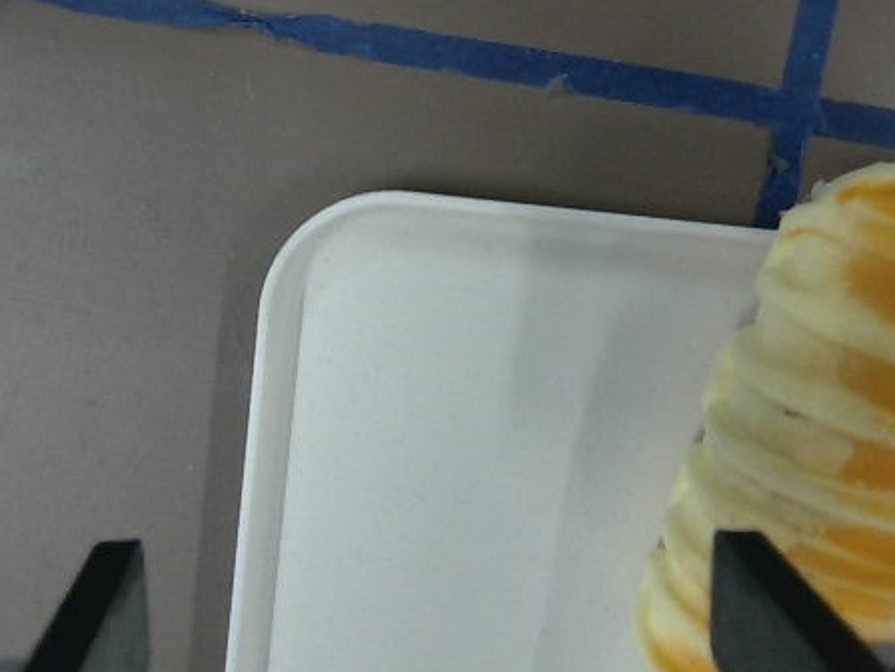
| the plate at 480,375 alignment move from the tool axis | Right: 2.2 cm / up: 0.9 cm. |
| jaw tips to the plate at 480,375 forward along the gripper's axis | 9.1 cm. |
